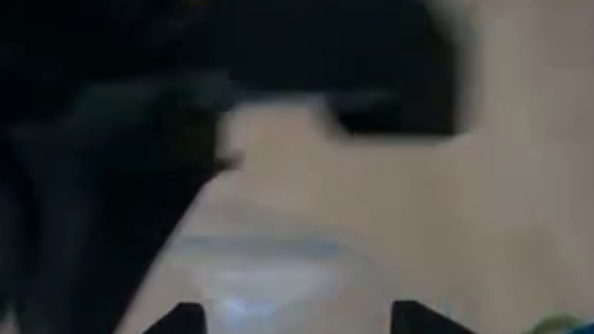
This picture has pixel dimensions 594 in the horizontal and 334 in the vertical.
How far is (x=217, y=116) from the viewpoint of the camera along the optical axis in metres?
0.161

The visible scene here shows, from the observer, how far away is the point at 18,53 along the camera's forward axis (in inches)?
5.82

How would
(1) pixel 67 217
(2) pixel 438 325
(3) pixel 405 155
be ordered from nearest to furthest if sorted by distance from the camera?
(2) pixel 438 325 < (1) pixel 67 217 < (3) pixel 405 155

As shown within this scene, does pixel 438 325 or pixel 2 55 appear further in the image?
pixel 2 55

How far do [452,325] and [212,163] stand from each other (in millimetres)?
85

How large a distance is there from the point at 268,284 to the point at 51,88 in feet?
0.866

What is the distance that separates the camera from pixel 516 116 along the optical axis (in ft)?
1.355

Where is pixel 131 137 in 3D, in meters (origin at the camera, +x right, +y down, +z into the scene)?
(-0.037, -0.007, 0.141)

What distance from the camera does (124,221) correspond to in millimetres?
154

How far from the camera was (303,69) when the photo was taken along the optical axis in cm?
10.8

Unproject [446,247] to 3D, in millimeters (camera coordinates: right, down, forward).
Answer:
(85, 46, 367)

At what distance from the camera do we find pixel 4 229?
15.2 centimetres

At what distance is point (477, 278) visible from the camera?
1.136 ft

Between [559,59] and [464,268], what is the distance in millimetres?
168

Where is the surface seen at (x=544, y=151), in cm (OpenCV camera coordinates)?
(14.5, -0.8, 38.7)

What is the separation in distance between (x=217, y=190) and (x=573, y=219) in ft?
0.785

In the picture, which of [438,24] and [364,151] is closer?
[438,24]

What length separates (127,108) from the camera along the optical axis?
0.142 m

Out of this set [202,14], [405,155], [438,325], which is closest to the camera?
[438,325]

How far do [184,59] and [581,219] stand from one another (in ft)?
0.902

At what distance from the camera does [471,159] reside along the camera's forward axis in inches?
15.86

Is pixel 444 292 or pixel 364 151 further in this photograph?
pixel 364 151

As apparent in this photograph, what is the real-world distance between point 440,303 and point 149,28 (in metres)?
0.250
